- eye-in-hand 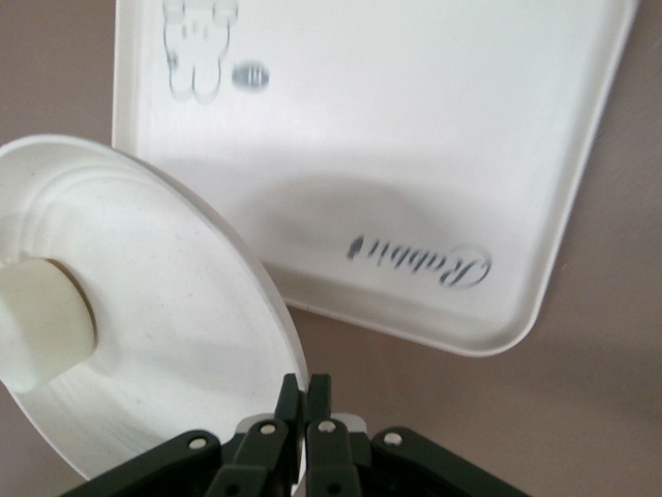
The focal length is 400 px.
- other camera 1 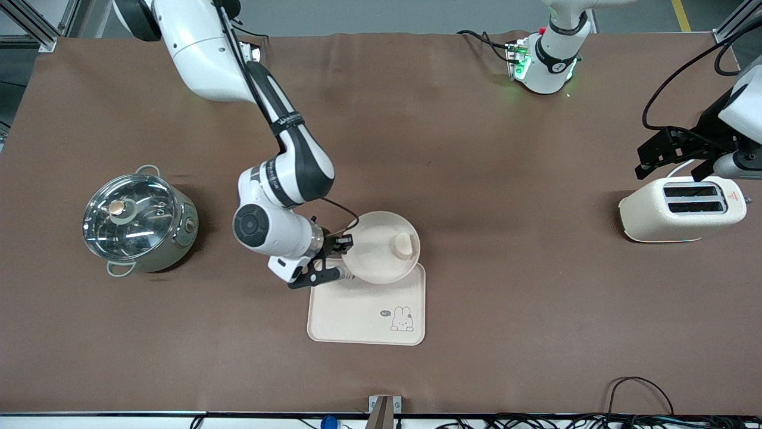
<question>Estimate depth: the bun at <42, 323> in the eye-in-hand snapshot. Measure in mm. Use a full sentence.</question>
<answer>The bun at <42, 323> in the eye-in-hand snapshot is at a depth of 181 mm.</answer>
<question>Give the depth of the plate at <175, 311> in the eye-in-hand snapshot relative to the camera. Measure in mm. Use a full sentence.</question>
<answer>The plate at <175, 311> in the eye-in-hand snapshot has a depth from the camera of 181 mm.</answer>
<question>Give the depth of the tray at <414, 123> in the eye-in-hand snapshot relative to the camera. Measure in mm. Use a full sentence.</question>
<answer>From where the picture was taken, the tray at <414, 123> in the eye-in-hand snapshot is about 233 mm away.</answer>
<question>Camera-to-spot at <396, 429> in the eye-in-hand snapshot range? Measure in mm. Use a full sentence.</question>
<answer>The distance between the lens and the spot at <396, 429> in the eye-in-hand snapshot is 112 mm.</answer>
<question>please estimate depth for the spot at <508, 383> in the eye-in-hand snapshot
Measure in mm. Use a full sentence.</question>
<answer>The depth of the spot at <508, 383> in the eye-in-hand snapshot is 246 mm.</answer>
